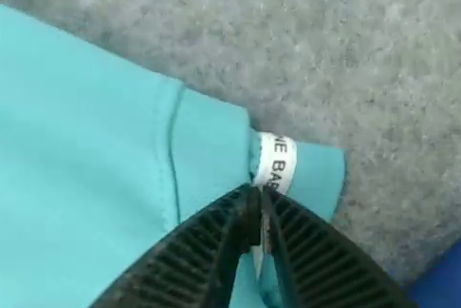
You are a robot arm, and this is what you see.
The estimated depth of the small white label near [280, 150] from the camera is 12 cm.
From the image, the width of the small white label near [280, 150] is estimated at 1 cm.
